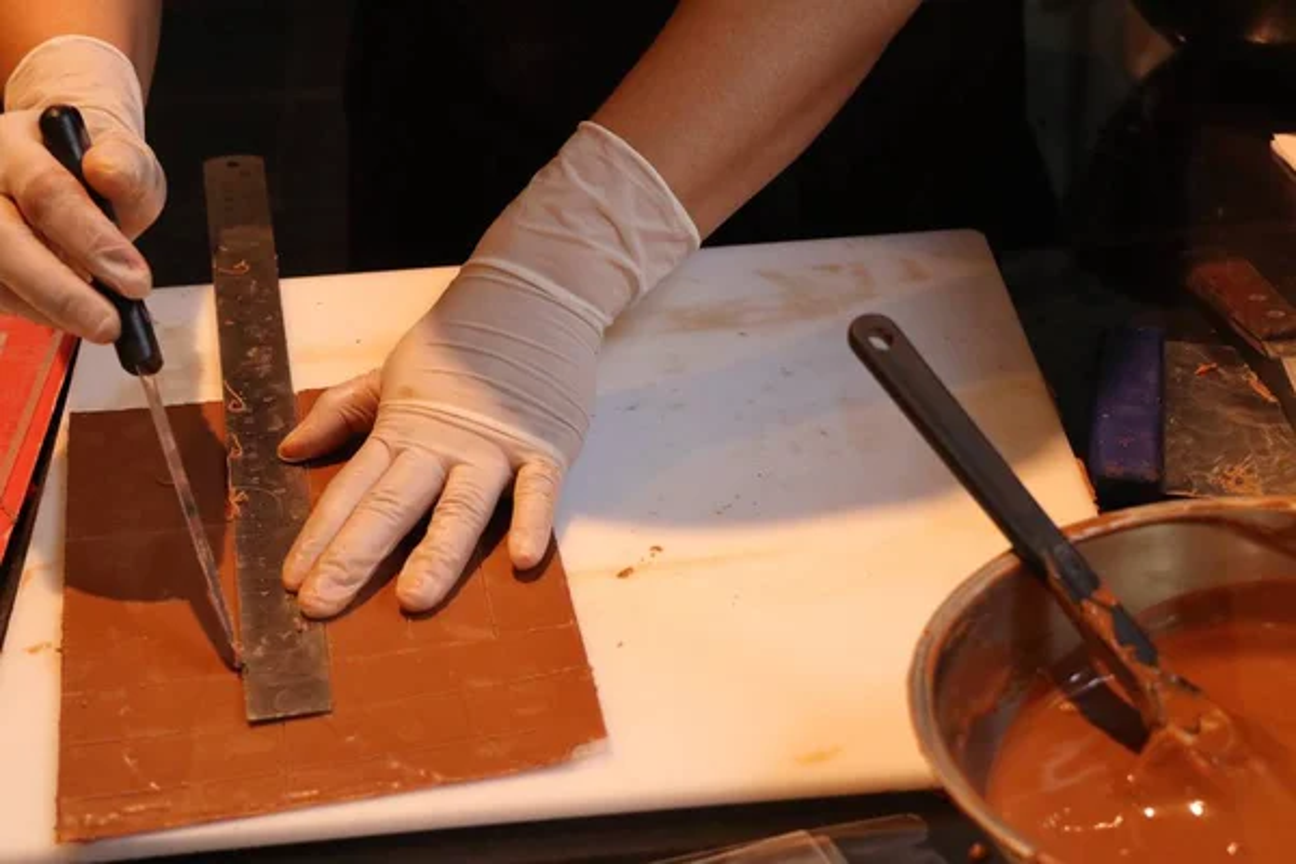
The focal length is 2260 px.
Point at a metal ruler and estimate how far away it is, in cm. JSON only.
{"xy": [255, 446], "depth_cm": 99.2}
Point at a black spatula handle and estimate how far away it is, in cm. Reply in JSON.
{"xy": [983, 471], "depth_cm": 80.5}
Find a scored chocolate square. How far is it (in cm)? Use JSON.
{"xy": [381, 662], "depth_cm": 89.3}
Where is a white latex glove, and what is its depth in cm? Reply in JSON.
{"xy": [489, 383], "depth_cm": 98.2}
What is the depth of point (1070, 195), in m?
1.245
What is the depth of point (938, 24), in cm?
116.4
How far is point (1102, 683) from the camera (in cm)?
82.2
